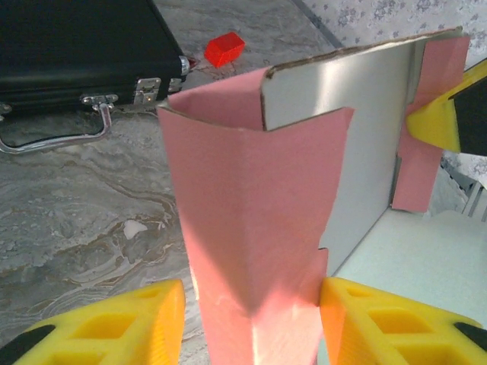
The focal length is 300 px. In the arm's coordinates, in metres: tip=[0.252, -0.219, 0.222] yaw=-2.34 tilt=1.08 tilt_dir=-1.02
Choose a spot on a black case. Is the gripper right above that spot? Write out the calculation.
Black case: pixel (70, 51)
Going straight down, the gripper lands at: (251, 295)
Gap right in the image ≈ -0.126 m
Gap up in the image ≈ 0.235 m
Image right, in the arm's axes = (cos(yaw), sin(yaw)) = (cos(-2.34), sin(-2.34)) = (-0.696, -0.718)
Image up, in the arm's axes = (-sin(yaw), cos(yaw)) = (0.718, -0.696)
Move = gap right * image right + gap up * image up = -0.126 * (-0.696, -0.718) + 0.235 * (0.718, -0.696) = (0.256, -0.073) m
New position = tip + move = (0.252, -0.219) + (0.256, -0.073) = (0.508, -0.292) m
Distance to move = sqrt(0.256^2 + (-0.073)^2) = 0.266 m
Lined up (within 0.02 m)? 0.266 >= 0.02, so no
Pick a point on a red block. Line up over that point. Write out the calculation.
Red block: pixel (224, 49)
Going straight down, the gripper lands at: (251, 295)
Gap right in the image ≈ 0.034 m (as if seen from straight overhead; perspective puts the point's pixel left of the landing spot)
Gap up in the image ≈ 0.388 m
Image right, in the arm's axes = (cos(yaw), sin(yaw)) = (cos(-2.34), sin(-2.34)) = (-0.696, -0.718)
Image up, in the arm's axes = (-sin(yaw), cos(yaw)) = (0.718, -0.696)
Move = gap right * image right + gap up * image up = 0.034 * (-0.696, -0.718) + 0.388 * (0.718, -0.696) = (0.255, -0.294) m
New position = tip + move = (0.252, -0.219) + (0.255, -0.294) = (0.507, -0.513) m
Distance to move = sqrt(0.255^2 + (-0.294)^2) = 0.389 m
Lined up to begin with (within 0.02 m)? 0.389 >= 0.02, so no
